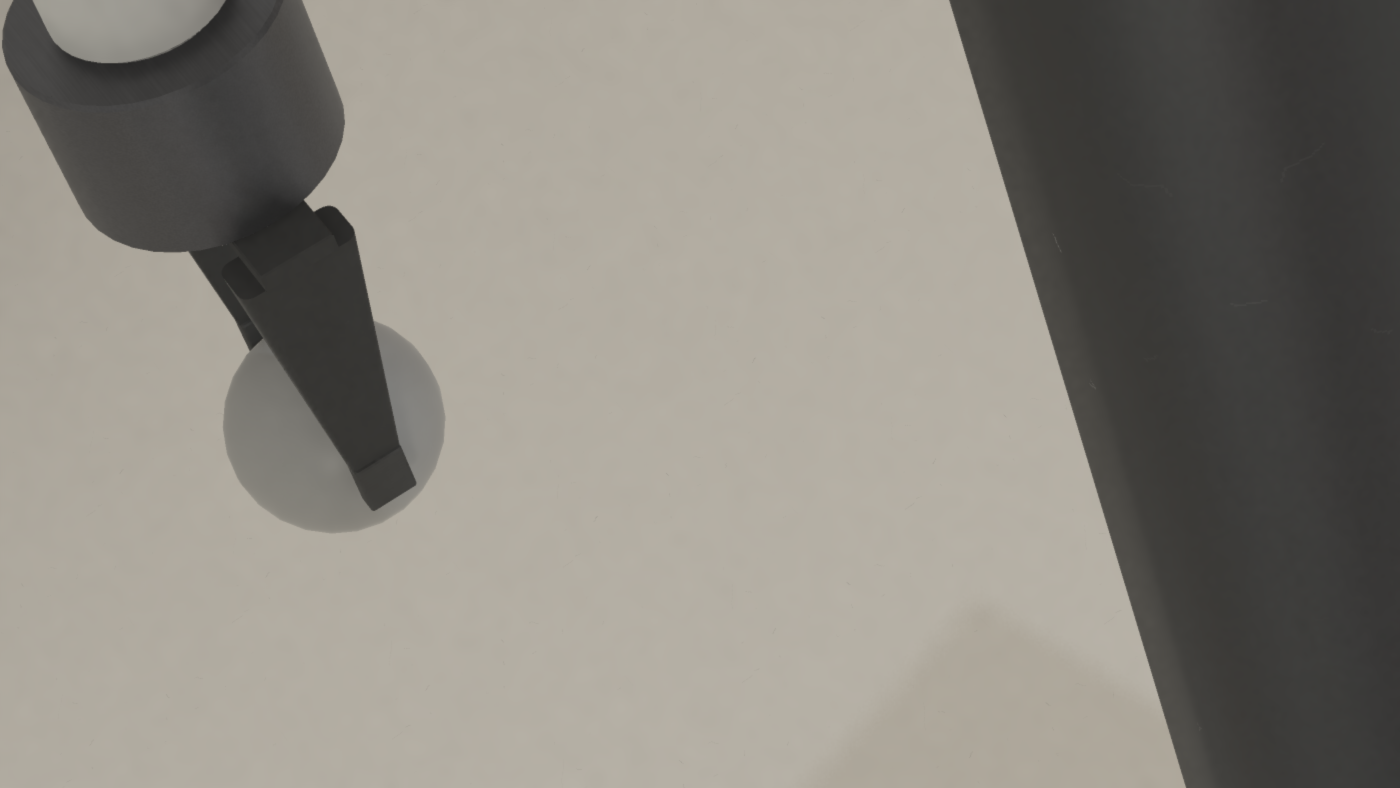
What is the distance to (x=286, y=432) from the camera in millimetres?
846

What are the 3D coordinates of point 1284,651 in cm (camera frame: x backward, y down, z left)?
(-50.0, 4.4, -10.1)

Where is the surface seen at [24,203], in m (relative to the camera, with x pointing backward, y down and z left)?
(-2.380, -0.157, 0.555)

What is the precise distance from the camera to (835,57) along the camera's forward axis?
7.493 feet

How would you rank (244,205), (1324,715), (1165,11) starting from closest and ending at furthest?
(1165,11)
(1324,715)
(244,205)

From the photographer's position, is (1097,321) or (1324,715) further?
(1324,715)

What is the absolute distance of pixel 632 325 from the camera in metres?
2.149

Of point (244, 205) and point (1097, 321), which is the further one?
point (244, 205)

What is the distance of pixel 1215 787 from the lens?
21.65 inches

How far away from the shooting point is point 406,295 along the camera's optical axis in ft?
7.281

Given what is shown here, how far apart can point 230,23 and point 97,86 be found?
37mm

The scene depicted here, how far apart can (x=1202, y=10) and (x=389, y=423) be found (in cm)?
46.5

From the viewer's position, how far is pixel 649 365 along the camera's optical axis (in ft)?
6.956

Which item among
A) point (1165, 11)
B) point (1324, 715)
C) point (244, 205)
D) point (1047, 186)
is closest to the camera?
point (1165, 11)

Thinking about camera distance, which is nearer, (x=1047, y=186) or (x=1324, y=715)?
(x=1047, y=186)

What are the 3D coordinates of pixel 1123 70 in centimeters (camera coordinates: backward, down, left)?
(-40.7, -4.5, -6.0)

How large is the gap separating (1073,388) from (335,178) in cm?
187.3

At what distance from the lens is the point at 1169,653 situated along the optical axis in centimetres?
52.6

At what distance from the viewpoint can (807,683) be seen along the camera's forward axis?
1.913 m

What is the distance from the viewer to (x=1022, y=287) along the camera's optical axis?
209.1cm

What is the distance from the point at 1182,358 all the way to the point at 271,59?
347 millimetres

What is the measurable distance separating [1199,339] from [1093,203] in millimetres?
29

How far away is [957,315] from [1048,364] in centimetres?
8.4
